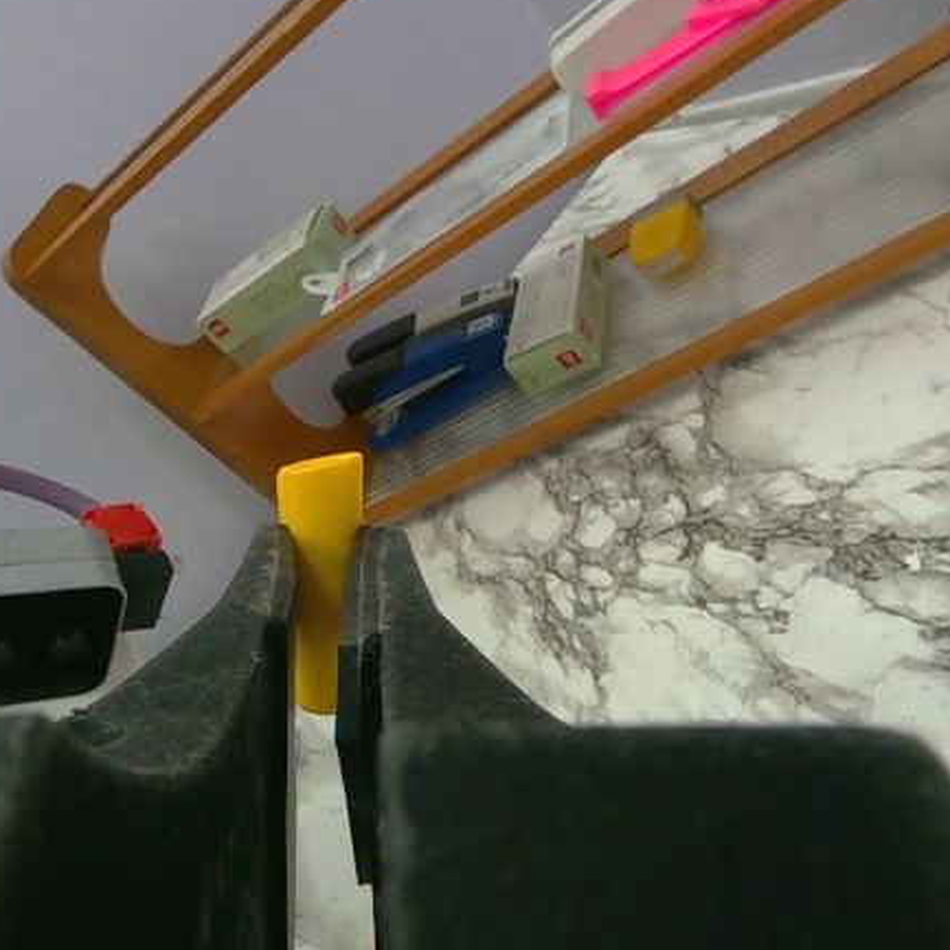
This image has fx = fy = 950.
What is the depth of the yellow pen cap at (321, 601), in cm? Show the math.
Actual size ≈ 3.6 cm
Edges: (321, 457), (321, 714)
Apparent size = 714 − 457 = 257 px
Depth = focal length × actual size / apparent size = 950 × 3.6 / 257 = 13.3 cm
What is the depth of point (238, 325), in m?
0.644
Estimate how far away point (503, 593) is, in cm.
54.2
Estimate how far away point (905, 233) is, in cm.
47.0
